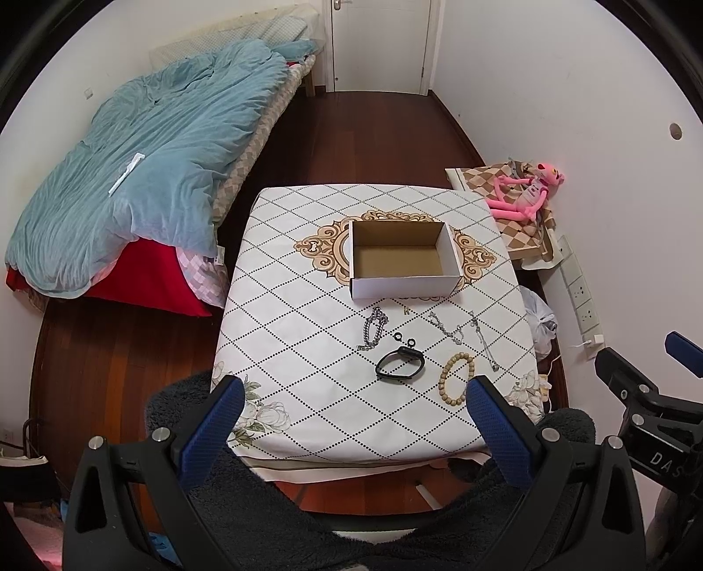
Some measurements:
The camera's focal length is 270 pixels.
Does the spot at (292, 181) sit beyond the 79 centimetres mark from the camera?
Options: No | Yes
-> Yes
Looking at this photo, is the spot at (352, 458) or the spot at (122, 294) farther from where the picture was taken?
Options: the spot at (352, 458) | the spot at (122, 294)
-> the spot at (122, 294)
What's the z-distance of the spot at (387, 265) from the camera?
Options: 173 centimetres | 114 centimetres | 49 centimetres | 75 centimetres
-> 49 centimetres
